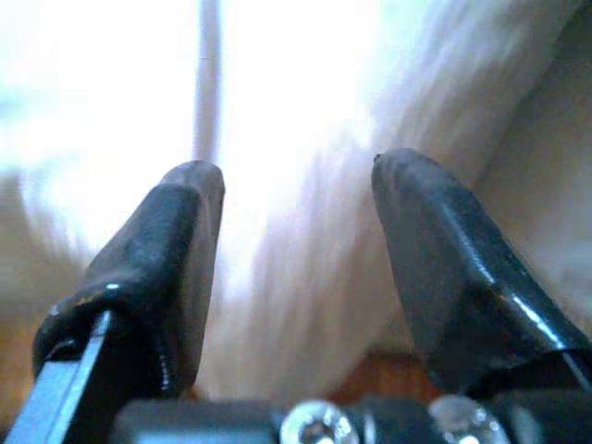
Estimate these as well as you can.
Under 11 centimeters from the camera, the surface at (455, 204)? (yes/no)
Yes.
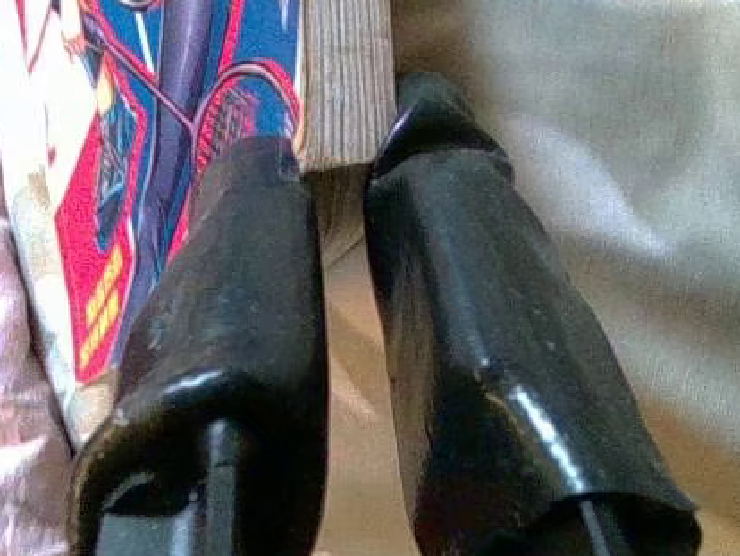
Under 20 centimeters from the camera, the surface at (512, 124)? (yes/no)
Yes.
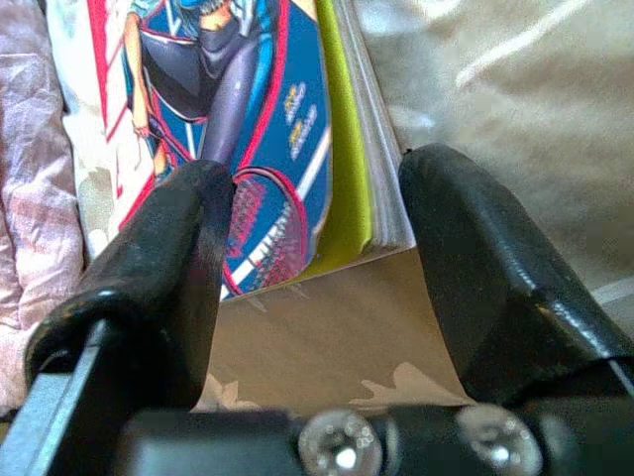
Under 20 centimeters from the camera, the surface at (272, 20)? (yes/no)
Yes.
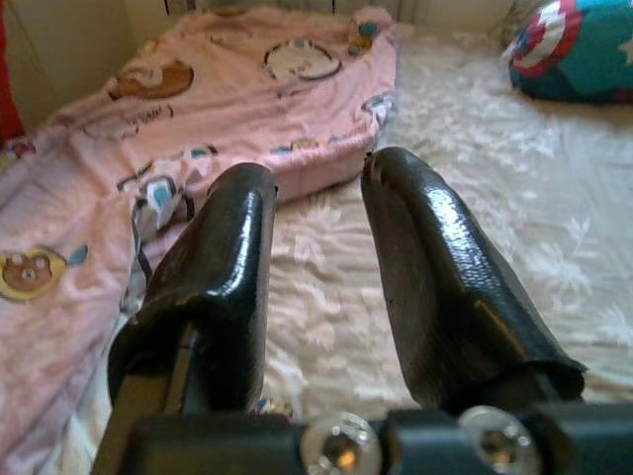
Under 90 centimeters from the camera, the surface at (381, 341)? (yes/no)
Yes.
